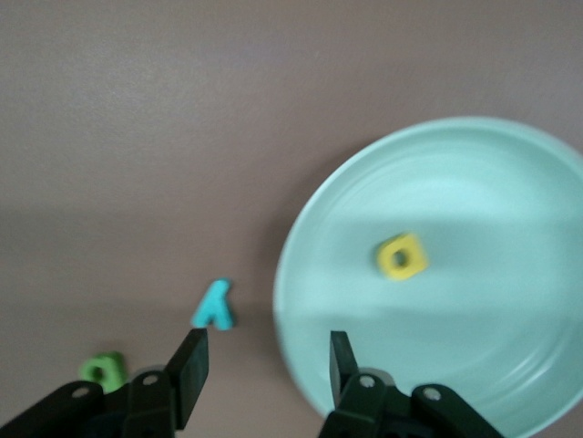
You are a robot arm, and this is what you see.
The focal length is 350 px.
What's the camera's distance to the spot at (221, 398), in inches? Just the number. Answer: 9.3
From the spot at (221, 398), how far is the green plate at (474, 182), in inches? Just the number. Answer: 8.3
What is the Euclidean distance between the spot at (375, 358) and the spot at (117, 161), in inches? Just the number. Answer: 8.0
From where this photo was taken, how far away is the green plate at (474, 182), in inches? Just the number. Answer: 8.1
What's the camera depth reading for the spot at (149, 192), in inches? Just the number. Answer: 8.5
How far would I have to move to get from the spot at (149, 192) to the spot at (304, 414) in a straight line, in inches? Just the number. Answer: 7.0
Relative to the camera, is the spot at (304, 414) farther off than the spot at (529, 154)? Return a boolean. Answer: True
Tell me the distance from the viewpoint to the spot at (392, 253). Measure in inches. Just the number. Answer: 8.2
